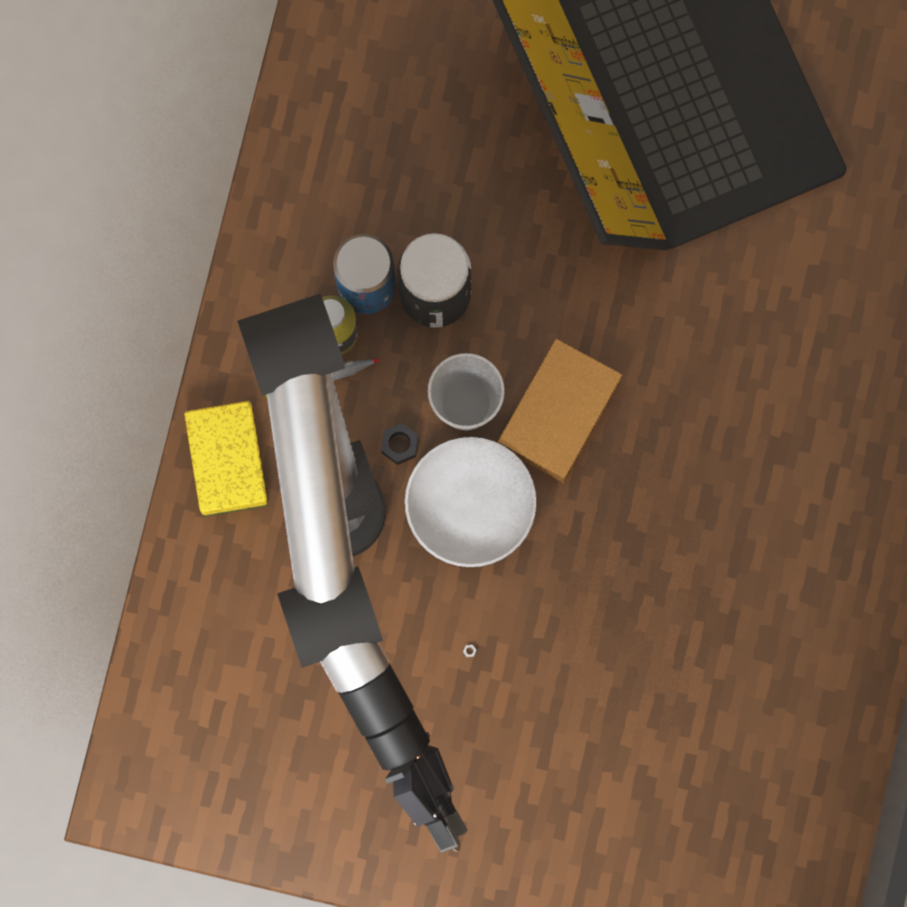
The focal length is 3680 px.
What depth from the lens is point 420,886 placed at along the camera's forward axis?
402.4 cm

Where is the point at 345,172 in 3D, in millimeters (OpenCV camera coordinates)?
(-123, -317, 4158)

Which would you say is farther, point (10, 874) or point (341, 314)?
point (10, 874)

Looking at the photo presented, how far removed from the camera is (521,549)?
4.08 metres

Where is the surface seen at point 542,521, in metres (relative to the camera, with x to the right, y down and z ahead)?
(0.099, 0.076, 4.090)

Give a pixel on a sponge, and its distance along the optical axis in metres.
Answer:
(226, 458), 4.069 metres

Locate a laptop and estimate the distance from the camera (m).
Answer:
(672, 112), 4.155 m

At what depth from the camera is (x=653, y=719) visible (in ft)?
13.30

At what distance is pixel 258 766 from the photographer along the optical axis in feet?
13.28

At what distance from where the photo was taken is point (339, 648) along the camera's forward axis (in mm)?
3648

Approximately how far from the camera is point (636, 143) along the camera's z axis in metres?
4.15

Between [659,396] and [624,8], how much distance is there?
448 millimetres

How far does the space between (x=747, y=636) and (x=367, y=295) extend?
0.56 metres

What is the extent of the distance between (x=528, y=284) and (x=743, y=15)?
1.293 ft

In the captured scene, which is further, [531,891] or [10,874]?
[10,874]

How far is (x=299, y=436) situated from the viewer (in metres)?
3.59

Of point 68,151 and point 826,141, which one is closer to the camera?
point 826,141

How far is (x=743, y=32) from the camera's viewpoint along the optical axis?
164.21 inches

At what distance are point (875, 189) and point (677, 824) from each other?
29.61 inches
